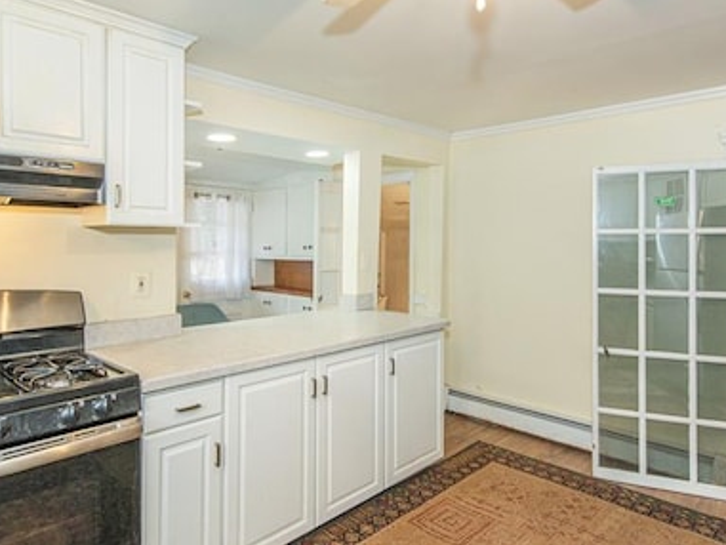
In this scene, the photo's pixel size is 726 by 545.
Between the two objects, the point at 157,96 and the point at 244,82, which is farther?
the point at 244,82

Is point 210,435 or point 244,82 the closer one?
point 210,435

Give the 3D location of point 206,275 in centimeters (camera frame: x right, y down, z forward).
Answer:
(-182, 2, 585)

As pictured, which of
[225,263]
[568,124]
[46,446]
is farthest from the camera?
[225,263]

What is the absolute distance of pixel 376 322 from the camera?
2.98 meters

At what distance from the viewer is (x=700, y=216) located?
2.77 m

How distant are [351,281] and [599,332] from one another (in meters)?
1.66

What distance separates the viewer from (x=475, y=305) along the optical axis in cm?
404

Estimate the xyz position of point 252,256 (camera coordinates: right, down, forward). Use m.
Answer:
(-1.36, -0.22, 6.17)

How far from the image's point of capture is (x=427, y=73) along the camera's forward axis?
8.53 feet

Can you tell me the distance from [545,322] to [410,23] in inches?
95.1

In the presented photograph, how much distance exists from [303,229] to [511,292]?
2.48 metres

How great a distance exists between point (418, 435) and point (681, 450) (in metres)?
1.55

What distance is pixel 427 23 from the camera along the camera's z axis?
200 cm

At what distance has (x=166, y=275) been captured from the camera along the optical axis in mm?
2498

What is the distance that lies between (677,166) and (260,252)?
178 inches

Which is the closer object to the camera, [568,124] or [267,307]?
[568,124]

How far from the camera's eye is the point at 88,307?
2246mm

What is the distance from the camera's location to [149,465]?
1.81m

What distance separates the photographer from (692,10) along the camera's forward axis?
6.00 feet

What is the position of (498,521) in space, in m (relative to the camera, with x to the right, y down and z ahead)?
(0.70, 1.27, 2.55)

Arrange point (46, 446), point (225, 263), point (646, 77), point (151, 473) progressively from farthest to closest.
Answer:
point (225, 263) > point (646, 77) > point (151, 473) > point (46, 446)

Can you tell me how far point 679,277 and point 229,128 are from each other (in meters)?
2.76
